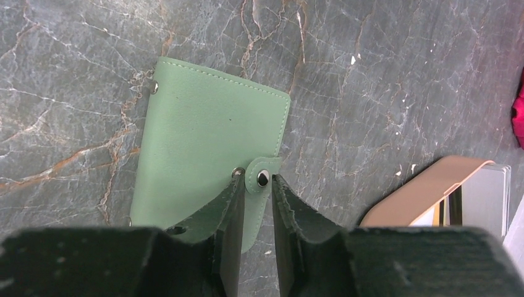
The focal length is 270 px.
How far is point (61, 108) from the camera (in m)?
0.123
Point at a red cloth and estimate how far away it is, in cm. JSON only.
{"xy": [517, 120], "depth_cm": 38.2}
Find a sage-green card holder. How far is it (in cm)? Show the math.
Position in the image: (217, 116)
Opposite edges: (143, 139), (277, 172)
Size in pixels = sqrt((277 - 143)**2 + (172 - 139)**2) = 138 px
Real size ~ 7.6 cm
Depth = focal length * real size / size in pixels = 270 * 7.6 / 138 = 14.9 cm
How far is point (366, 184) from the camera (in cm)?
24.4
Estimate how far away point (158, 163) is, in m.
0.131
